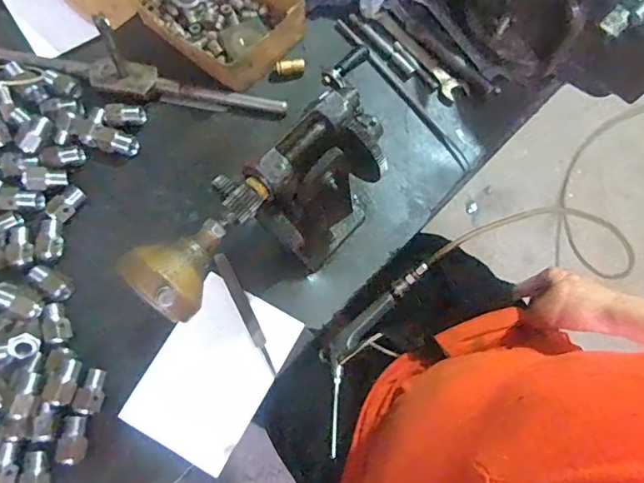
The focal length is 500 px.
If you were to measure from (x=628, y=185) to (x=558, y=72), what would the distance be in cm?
81.6

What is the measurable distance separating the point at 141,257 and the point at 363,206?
27.0 centimetres

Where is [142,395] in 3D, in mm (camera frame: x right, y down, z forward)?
(-171, 147, 480)

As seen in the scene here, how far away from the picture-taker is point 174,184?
1.818 feet

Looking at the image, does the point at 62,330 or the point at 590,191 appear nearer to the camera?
the point at 62,330

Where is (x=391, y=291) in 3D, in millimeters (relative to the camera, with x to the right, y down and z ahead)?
(90, 64, 637)

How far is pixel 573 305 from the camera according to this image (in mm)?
502

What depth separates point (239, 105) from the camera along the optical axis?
22.70 inches

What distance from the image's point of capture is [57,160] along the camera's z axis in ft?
1.761

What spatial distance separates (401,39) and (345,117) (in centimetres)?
28.2

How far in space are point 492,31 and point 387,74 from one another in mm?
130

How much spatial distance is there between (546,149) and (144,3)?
101.7cm

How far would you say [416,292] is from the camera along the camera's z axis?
619 mm

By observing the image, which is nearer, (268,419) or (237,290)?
(237,290)

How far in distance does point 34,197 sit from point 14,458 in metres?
0.250

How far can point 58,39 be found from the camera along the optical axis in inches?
23.96

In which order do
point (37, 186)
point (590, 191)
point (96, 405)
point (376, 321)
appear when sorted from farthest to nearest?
point (590, 191)
point (376, 321)
point (37, 186)
point (96, 405)

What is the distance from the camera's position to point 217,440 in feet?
1.532

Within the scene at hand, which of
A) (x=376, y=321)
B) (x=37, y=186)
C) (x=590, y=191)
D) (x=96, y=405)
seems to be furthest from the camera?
(x=590, y=191)

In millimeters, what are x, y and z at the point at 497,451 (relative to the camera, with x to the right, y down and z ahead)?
(97, 116, 273)

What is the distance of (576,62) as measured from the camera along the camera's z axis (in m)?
0.569

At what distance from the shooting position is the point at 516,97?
1.930 feet

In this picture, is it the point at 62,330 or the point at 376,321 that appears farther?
the point at 376,321
